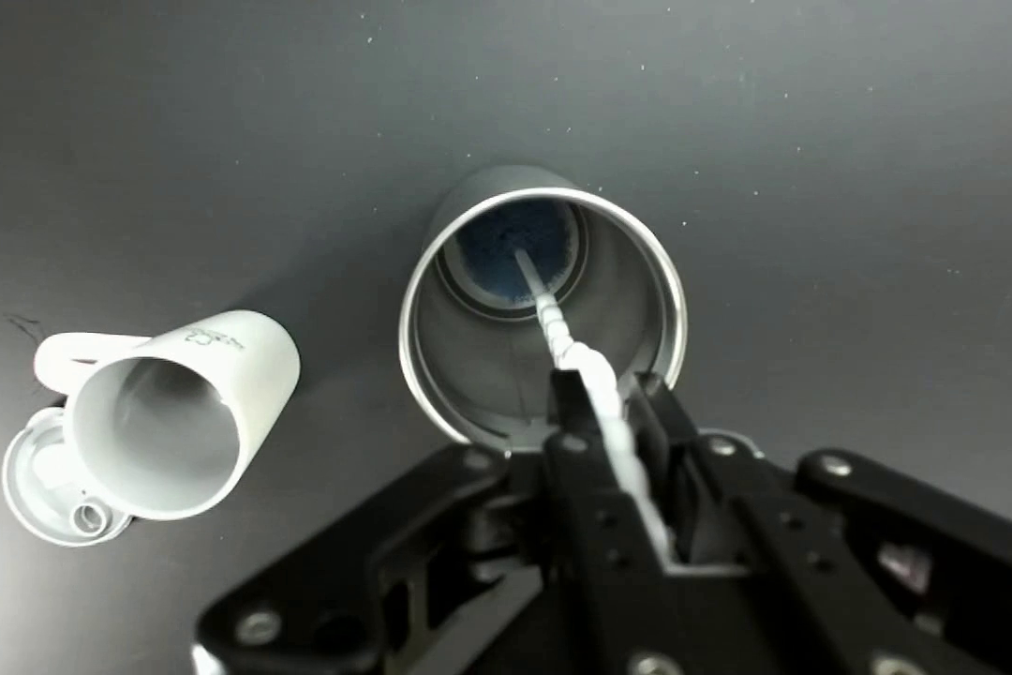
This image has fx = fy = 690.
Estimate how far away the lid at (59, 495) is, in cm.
45.0
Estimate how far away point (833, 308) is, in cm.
43.6
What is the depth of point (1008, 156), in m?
0.412
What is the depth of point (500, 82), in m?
0.399
